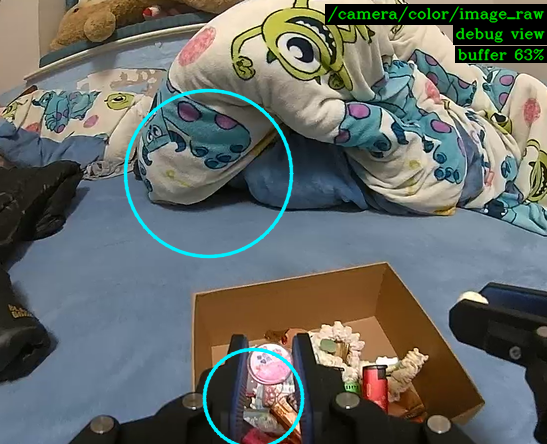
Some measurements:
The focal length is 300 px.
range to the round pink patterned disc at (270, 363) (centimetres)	10.8
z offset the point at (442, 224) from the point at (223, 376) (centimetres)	43.4
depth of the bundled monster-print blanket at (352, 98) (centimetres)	48.4
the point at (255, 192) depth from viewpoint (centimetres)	59.0
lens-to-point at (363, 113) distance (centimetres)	44.6
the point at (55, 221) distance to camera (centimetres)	57.4
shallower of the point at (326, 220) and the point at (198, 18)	point at (326, 220)
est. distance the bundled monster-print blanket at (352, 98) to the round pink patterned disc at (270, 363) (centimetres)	48.4
